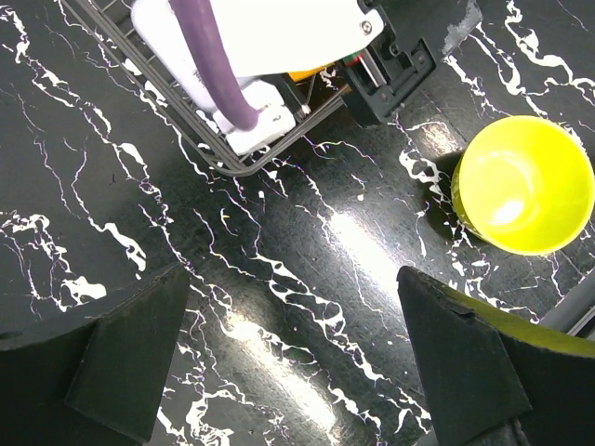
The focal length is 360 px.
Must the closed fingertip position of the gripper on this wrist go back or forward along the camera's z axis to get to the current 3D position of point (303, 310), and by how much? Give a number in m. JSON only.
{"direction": "forward", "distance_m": 0.172}

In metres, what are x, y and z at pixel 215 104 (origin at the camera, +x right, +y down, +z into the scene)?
(-0.025, -0.037, 0.109)

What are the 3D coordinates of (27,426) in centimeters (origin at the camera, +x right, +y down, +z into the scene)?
(-4.8, 3.5, 6.4)

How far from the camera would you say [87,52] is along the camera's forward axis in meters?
0.329

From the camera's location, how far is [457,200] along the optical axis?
297 mm

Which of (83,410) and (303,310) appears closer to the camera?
(83,410)

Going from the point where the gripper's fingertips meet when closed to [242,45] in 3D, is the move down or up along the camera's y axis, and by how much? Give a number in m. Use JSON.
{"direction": "up", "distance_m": 0.077}

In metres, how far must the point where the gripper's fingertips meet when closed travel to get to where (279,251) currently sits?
0.176

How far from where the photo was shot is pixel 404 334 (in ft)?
1.065

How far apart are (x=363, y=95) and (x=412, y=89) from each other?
0.028 m

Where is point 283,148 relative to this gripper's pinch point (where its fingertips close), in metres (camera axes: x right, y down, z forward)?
(-0.011, -0.085, 0.157)

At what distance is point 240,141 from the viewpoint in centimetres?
13.8

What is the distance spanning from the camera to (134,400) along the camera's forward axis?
0.099m

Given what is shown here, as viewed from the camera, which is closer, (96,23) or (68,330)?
(68,330)

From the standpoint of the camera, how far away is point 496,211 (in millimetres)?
329

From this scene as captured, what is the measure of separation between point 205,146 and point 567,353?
311 mm

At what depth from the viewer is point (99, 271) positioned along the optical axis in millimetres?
315

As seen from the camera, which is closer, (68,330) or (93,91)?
(68,330)

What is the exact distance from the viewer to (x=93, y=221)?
31.8cm

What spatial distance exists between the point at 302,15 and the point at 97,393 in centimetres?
12.8

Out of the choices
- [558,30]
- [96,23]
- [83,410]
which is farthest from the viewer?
[558,30]

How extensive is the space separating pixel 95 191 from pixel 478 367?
330mm

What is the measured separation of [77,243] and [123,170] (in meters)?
0.076

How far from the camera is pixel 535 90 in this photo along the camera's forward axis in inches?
13.73

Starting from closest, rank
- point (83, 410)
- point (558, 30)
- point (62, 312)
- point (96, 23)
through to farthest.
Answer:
point (83, 410), point (62, 312), point (96, 23), point (558, 30)

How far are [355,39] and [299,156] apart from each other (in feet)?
0.652

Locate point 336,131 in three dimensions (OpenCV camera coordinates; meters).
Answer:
(0.034, -0.088, 0.336)
